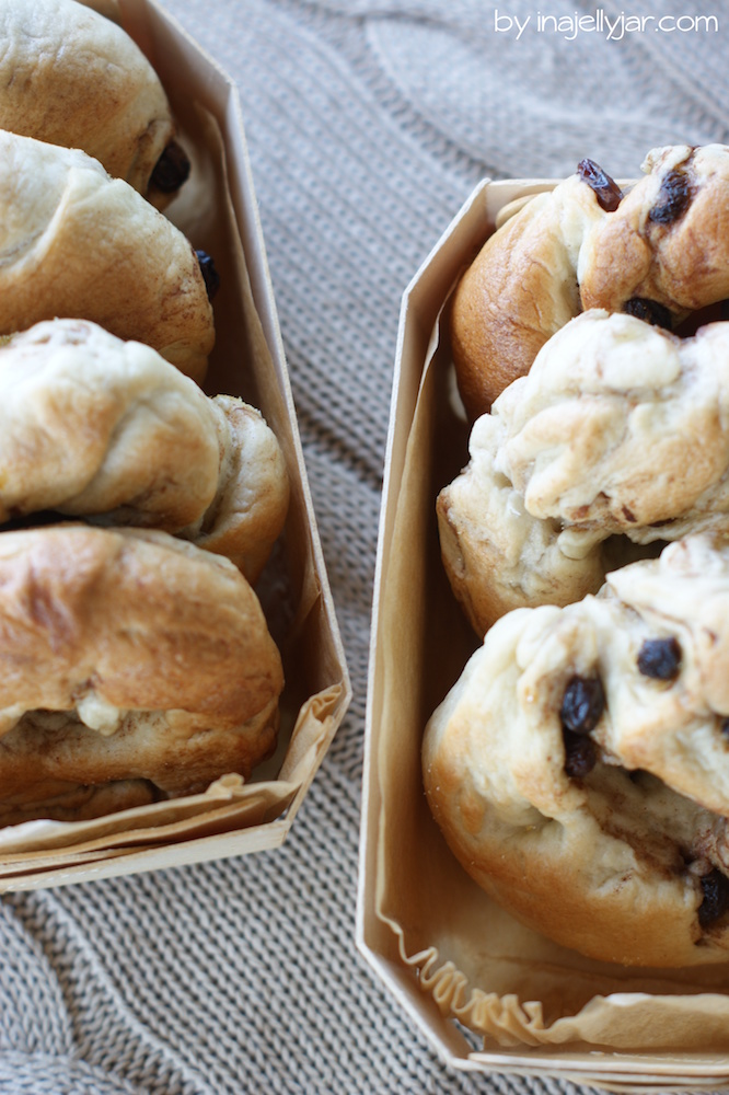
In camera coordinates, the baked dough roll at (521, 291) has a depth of 31.8 centimetres.
